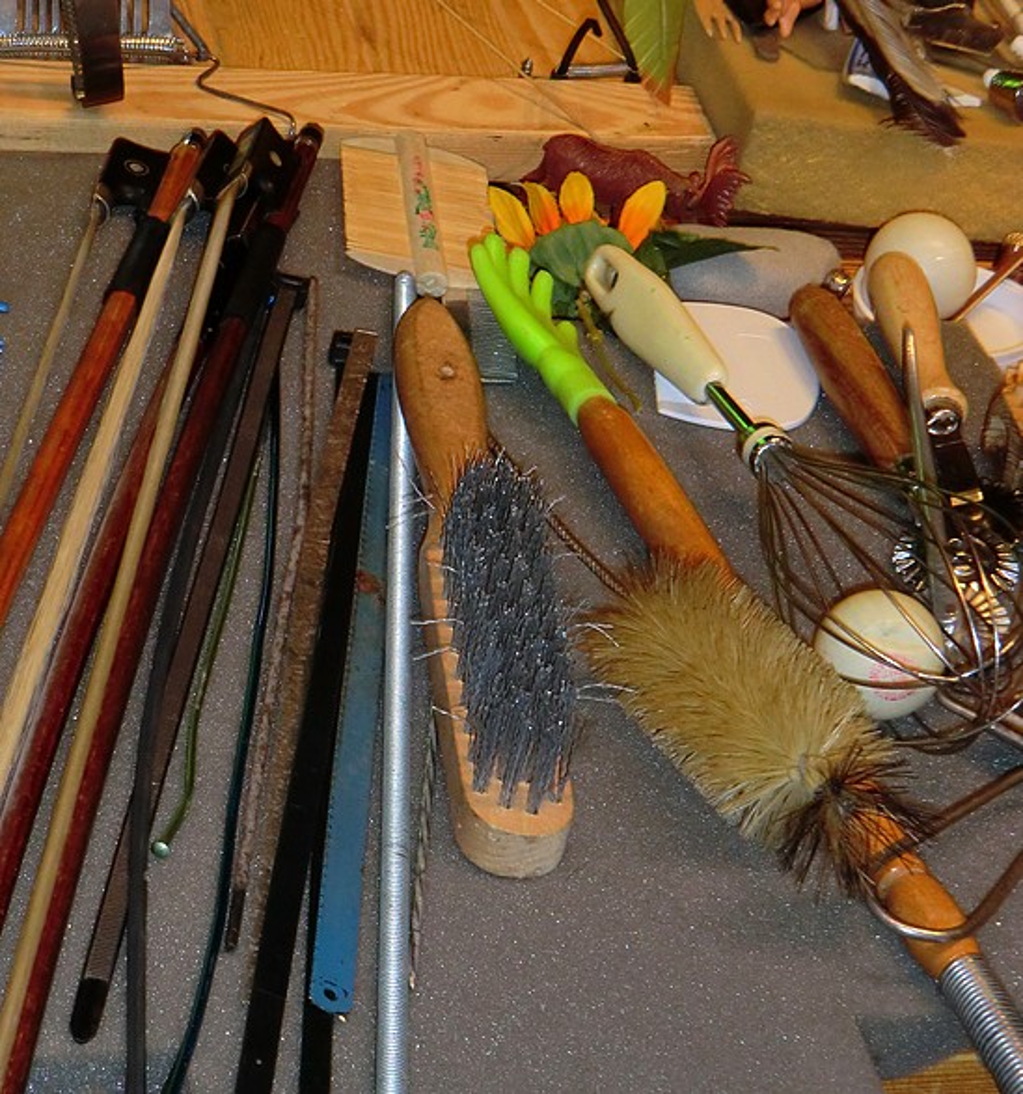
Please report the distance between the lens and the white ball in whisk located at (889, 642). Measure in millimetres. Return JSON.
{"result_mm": 636}
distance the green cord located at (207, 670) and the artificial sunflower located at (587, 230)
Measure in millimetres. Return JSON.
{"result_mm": 243}
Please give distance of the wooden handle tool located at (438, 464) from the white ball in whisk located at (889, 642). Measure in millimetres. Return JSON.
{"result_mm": 157}
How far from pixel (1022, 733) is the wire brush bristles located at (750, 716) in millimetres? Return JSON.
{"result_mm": 107}
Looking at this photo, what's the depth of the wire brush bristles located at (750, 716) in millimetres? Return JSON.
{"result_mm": 596}
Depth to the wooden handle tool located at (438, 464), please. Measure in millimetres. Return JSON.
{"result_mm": 672}
